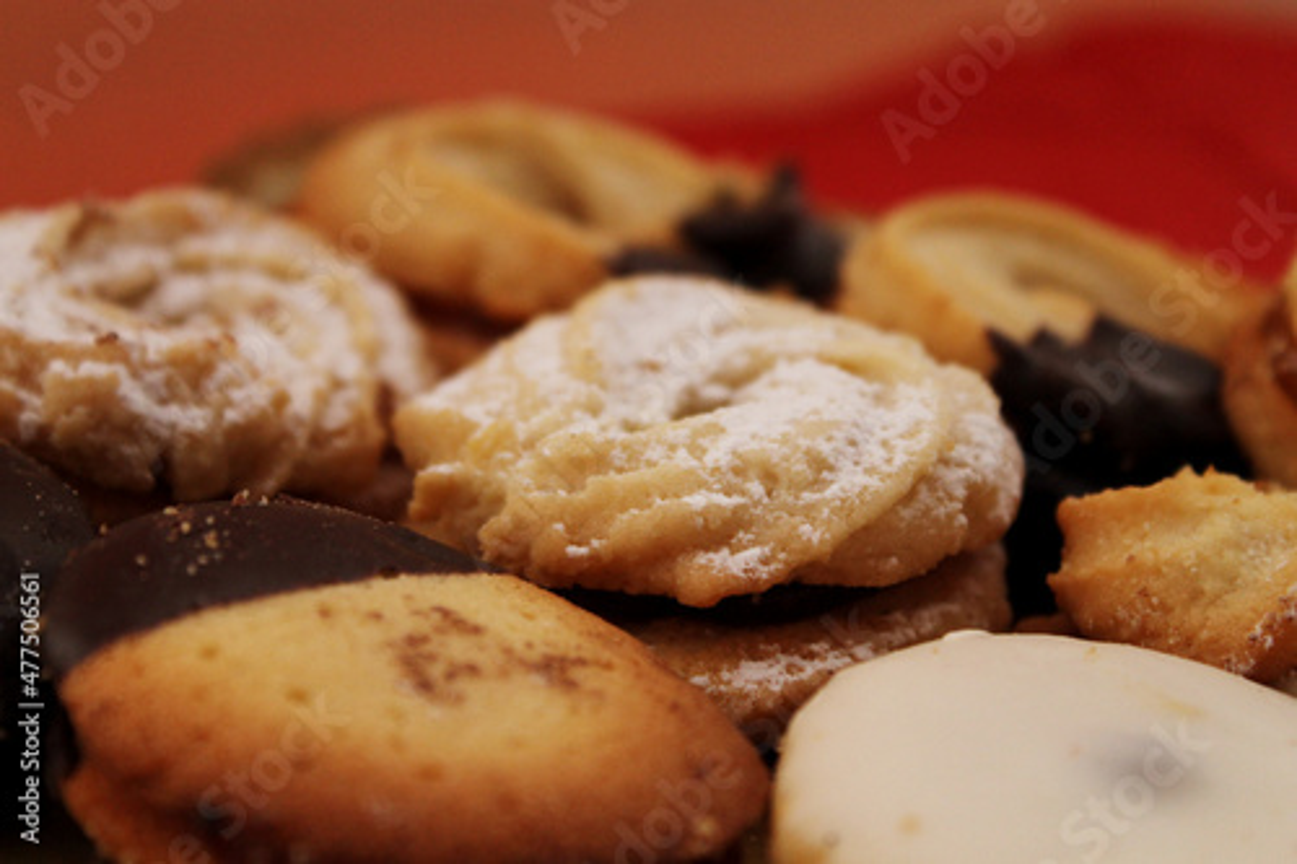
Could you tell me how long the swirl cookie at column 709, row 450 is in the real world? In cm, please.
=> It's about 4.9 cm long.
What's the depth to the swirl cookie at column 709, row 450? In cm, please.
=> I'd estimate 16.0 cm.
